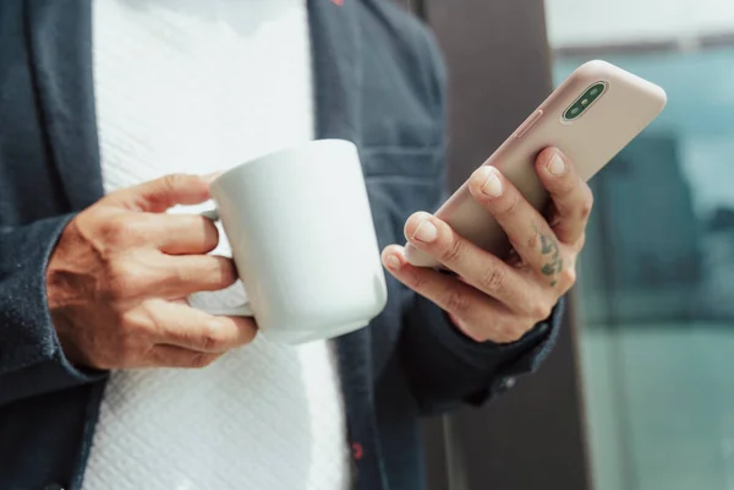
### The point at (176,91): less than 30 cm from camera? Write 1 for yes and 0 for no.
0

